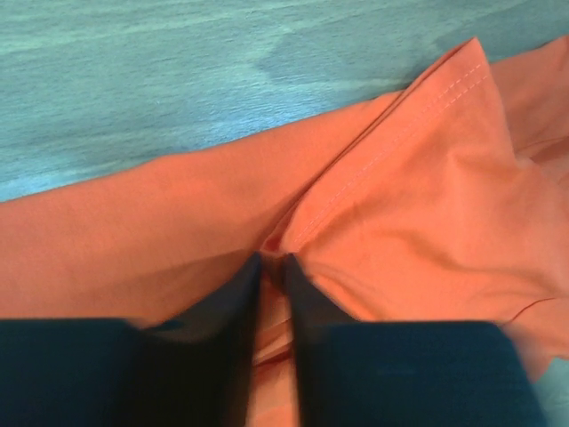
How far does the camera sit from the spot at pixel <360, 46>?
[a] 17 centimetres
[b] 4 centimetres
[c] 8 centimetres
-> [a] 17 centimetres
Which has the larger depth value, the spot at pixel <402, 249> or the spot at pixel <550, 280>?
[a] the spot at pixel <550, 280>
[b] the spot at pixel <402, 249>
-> [a] the spot at pixel <550, 280>
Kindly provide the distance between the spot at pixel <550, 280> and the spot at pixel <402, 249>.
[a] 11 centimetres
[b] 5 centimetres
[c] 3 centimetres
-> [a] 11 centimetres
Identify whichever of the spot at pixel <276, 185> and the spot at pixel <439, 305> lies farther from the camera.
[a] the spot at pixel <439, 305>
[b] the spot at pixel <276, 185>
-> [a] the spot at pixel <439, 305>
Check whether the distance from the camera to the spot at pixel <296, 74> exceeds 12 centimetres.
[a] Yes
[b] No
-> [a] Yes
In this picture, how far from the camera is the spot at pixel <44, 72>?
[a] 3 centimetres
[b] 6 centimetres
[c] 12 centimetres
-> [c] 12 centimetres
